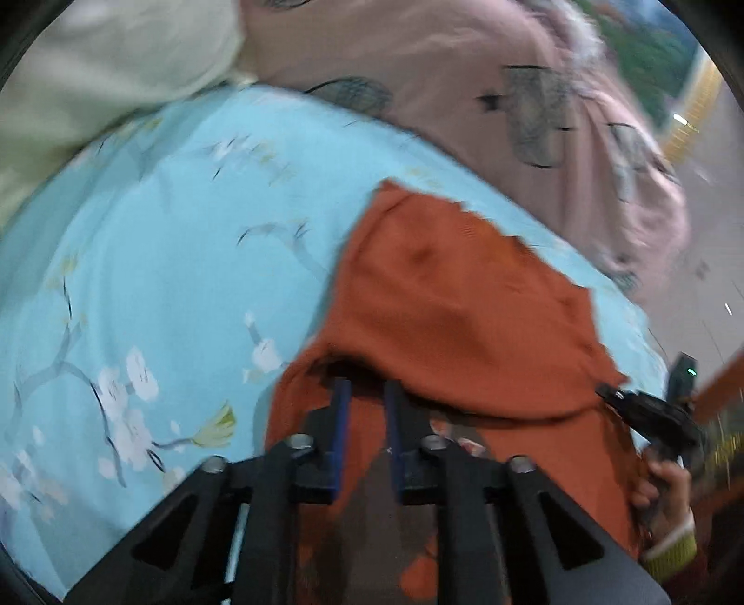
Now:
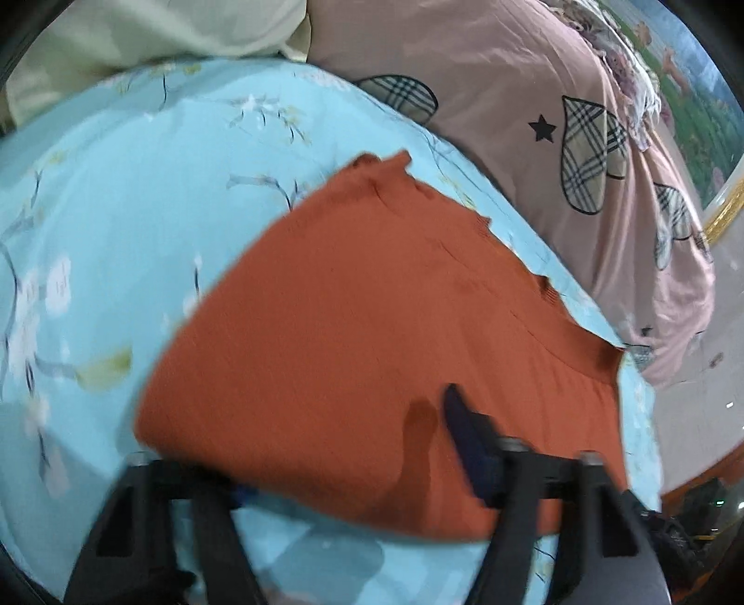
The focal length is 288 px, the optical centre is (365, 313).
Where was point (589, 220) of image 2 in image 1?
[548, 173]
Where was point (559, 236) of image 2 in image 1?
[524, 193]
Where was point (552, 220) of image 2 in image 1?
[515, 181]
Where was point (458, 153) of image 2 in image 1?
[417, 140]
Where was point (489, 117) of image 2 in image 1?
[439, 100]
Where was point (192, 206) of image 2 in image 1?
[222, 268]
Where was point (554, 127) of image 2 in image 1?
[498, 96]
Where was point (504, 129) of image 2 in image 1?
[455, 108]
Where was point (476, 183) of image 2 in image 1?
[439, 164]
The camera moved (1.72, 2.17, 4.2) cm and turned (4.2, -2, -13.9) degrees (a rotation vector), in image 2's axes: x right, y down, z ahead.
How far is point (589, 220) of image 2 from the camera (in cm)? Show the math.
In image 1: (548, 173)
Lens distortion: too large to triangulate
Depth ≈ 36.7 cm
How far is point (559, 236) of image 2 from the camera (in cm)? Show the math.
In image 1: (524, 193)
Lens distortion: too large to triangulate
Depth ≈ 40.9 cm
